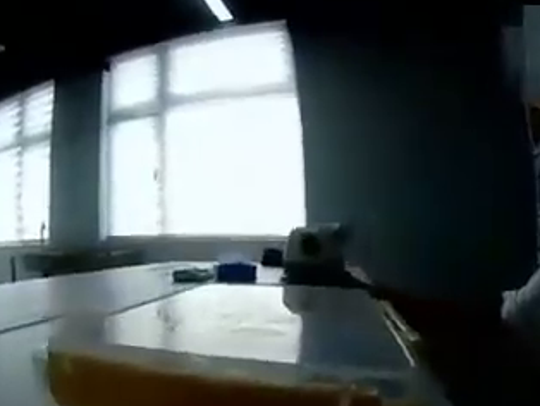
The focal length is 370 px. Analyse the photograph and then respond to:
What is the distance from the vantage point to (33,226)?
326.8cm

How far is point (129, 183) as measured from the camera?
3.15 m

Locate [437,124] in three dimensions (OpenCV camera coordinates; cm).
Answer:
(130.1, -64.9, 257.2)

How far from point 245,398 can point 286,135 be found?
2855mm

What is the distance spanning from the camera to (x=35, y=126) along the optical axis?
3386 mm

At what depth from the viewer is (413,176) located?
2585 mm

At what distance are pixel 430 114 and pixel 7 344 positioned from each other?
2.88 m

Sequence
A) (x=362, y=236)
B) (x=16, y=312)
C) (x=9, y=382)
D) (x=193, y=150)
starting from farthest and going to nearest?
1. (x=193, y=150)
2. (x=362, y=236)
3. (x=16, y=312)
4. (x=9, y=382)

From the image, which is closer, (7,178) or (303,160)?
(303,160)

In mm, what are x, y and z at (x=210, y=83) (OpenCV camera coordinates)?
(-463, -1054, 3054)

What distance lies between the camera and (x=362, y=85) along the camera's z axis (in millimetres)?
2730

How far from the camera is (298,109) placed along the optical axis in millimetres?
2859

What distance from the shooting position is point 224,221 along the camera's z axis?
9.581 ft

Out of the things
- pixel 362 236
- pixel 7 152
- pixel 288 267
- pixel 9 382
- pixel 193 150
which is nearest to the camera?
pixel 9 382

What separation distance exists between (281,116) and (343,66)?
2.191 feet

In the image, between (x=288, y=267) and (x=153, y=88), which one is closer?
(x=288, y=267)

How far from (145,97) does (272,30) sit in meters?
1.31

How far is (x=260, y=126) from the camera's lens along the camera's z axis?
292.8cm

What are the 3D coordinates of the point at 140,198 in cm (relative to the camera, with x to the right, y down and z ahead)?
(-114.0, -5.9, 311.1)

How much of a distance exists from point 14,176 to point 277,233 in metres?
3.00

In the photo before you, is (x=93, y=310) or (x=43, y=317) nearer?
(x=43, y=317)

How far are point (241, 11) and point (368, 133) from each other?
61.36 inches

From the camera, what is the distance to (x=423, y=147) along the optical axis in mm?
2584
